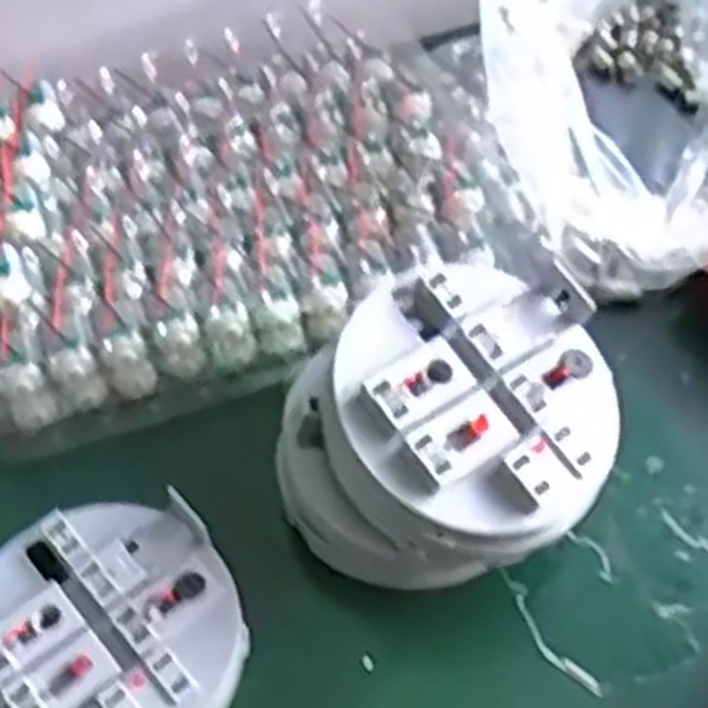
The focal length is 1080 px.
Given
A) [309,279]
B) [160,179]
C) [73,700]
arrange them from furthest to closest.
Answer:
1. [160,179]
2. [309,279]
3. [73,700]

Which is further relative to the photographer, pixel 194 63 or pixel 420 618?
pixel 194 63

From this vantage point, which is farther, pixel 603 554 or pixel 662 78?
pixel 662 78

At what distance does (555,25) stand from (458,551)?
240 millimetres

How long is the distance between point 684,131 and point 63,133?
31.3 cm

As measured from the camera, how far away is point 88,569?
0.40 m

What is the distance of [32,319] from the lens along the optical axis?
447 mm

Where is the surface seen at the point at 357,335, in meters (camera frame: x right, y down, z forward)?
(0.001, -0.007, 0.388)

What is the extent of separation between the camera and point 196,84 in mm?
549

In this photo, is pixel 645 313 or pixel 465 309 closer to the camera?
pixel 465 309

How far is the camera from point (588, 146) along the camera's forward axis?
47.2 cm

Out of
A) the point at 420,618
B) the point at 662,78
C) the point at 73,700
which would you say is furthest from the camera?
the point at 662,78

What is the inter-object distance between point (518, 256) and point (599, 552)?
151 millimetres

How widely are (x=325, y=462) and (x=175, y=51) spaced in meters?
0.26

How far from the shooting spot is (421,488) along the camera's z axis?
36.4cm

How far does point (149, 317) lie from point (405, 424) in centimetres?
14.0

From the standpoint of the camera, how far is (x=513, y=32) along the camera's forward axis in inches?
19.19

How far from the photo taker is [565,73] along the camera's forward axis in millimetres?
476

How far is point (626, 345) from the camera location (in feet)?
1.58

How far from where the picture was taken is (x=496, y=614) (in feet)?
1.32

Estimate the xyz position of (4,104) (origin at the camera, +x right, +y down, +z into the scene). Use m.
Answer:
(-0.169, -0.121, 0.519)

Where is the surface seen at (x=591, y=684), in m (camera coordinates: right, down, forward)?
(0.085, 0.118, 0.388)

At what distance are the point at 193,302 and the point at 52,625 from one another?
0.15 meters
